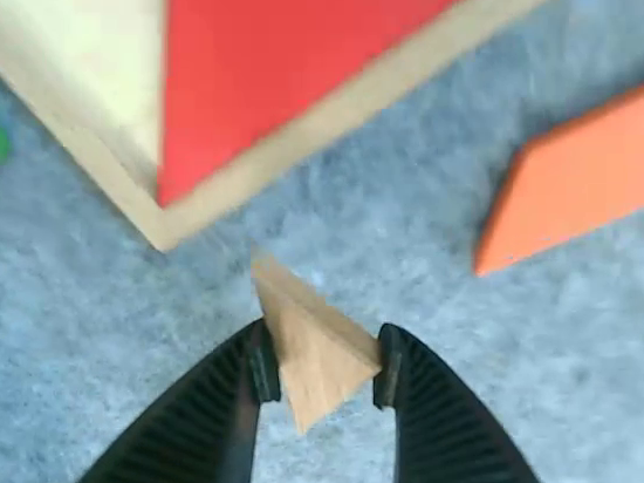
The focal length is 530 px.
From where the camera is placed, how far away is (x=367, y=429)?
0.584 ft

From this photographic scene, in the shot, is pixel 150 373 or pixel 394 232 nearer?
pixel 394 232

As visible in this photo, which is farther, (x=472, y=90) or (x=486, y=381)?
(x=486, y=381)

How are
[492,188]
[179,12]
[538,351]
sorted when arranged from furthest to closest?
[538,351], [492,188], [179,12]

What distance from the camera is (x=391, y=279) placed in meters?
0.154

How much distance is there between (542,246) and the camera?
13.7 centimetres

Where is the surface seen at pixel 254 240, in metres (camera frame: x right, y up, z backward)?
(-0.019, 0.000, -0.151)

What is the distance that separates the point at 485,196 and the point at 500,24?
4.4cm

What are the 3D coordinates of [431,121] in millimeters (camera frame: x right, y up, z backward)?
(28, 31, -134)

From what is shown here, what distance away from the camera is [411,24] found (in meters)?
0.117

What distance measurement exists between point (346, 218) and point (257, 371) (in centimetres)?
5.3

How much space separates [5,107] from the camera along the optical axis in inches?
5.49

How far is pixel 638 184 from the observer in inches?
5.02

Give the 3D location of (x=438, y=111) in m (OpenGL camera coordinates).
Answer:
(0.029, 0.033, -0.133)

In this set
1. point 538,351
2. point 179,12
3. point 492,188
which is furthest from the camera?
point 538,351

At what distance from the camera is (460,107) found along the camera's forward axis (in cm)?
13.2

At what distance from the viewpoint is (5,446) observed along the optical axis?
189mm

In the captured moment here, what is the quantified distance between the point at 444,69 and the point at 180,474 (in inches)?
4.09

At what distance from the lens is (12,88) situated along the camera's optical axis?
0.137 metres

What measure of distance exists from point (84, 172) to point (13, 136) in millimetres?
20
